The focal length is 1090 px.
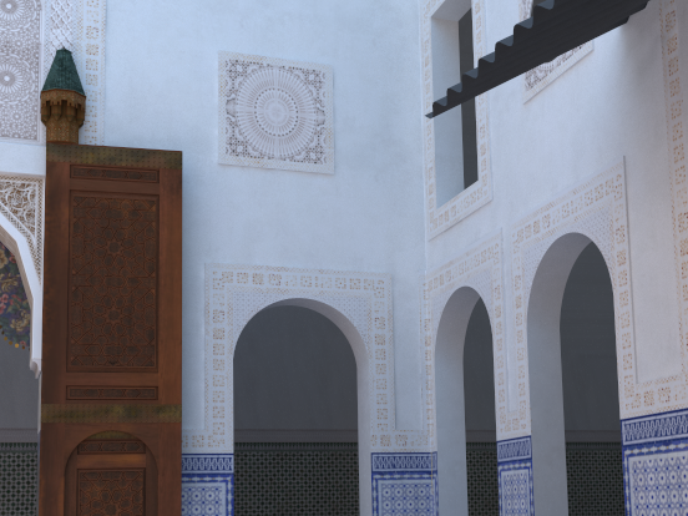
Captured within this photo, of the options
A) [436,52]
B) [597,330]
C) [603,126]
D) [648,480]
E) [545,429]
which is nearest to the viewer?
[648,480]

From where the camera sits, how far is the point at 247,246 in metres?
5.11

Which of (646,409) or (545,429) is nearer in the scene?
(646,409)

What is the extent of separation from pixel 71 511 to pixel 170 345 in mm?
803

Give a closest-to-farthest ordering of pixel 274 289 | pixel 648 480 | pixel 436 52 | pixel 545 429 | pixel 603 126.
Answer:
pixel 648 480 → pixel 603 126 → pixel 545 429 → pixel 274 289 → pixel 436 52

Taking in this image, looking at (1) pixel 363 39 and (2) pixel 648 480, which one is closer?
(2) pixel 648 480

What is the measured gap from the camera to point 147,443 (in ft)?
15.2

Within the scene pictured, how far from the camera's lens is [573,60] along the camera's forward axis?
4072 mm

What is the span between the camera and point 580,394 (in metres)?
8.04

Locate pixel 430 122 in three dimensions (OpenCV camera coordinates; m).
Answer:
(0.43, -0.66, 5.41)

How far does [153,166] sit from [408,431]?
168 centimetres

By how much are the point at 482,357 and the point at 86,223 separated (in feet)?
12.5

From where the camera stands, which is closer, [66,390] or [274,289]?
[66,390]

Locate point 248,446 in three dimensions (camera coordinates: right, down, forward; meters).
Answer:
(-0.63, 1.25, 7.19)

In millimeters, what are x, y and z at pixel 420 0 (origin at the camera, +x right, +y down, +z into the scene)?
(394, -1294, 5661)

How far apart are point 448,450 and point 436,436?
0.08 metres

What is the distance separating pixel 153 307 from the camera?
4789 mm

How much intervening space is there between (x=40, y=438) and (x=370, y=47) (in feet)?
8.08

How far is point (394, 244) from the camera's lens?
5334mm

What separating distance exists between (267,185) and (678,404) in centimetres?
250

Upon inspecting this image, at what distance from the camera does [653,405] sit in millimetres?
3404

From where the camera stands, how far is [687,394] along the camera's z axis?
3239 mm

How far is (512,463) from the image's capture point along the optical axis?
432cm
